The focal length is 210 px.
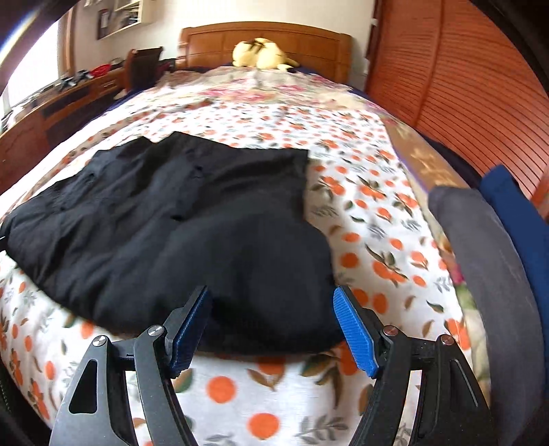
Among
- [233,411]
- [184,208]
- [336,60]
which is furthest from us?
[336,60]

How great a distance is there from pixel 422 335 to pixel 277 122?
0.518 m

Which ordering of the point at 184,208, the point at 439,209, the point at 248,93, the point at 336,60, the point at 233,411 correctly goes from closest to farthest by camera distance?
the point at 233,411
the point at 184,208
the point at 439,209
the point at 248,93
the point at 336,60

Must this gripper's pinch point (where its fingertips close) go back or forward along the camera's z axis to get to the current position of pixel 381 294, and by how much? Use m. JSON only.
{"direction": "forward", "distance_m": 0.049}

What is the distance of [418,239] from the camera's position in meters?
0.236

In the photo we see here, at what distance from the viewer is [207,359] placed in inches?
5.01

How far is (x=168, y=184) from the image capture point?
0.704ft

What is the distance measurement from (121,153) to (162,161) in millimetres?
79

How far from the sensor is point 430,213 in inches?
10.64

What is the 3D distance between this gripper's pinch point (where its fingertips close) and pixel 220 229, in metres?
0.060

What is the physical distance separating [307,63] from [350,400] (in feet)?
5.918

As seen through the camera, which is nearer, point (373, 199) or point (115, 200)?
point (115, 200)

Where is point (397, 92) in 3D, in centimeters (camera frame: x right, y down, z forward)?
(64.0, -73.6, 78.9)

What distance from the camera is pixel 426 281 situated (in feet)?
0.618

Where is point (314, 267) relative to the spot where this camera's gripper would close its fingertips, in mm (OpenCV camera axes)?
(25, -14, 9)

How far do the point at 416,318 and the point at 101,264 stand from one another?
0.290 metres

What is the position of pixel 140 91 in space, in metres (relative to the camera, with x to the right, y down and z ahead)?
(-0.792, -0.829, 0.843)

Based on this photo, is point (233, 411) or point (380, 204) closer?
point (233, 411)

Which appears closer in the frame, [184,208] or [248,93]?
[184,208]

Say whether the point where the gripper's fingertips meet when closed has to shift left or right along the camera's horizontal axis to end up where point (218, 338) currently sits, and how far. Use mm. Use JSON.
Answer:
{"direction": "left", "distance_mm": 37}

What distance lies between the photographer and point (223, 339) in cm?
11.8

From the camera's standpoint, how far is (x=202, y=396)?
0.352 feet

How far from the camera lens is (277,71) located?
1.083m

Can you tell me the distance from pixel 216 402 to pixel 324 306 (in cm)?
10.0

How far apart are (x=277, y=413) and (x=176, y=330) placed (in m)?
0.098

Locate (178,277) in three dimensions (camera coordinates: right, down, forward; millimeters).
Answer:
(-65, 30, 130)

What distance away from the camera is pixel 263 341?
0.383ft
